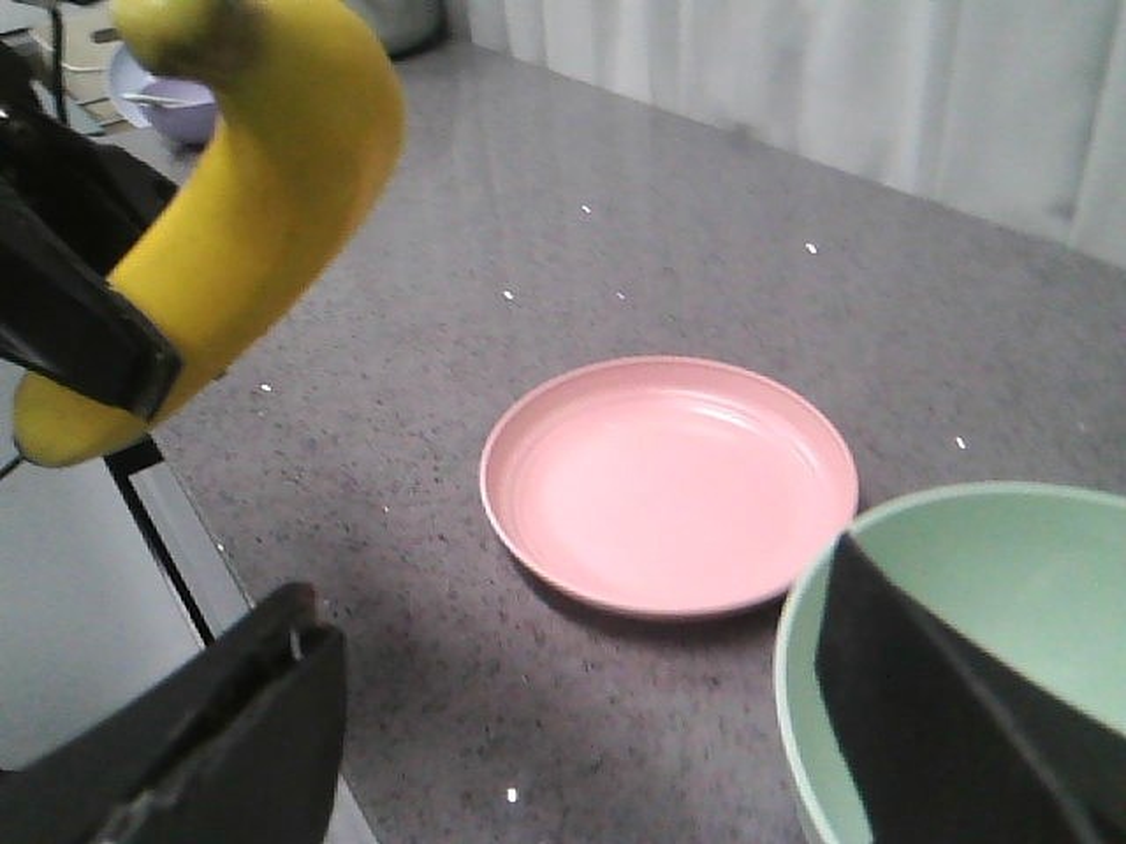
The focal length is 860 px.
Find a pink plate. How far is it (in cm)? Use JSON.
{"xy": [665, 487], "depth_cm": 47.3}
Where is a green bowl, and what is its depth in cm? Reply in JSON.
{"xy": [1017, 563], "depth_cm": 34.0}
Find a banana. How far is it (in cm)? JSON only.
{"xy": [299, 159], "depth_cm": 18.6}
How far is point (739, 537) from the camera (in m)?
0.438
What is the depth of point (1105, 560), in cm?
32.9
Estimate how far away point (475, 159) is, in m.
0.862
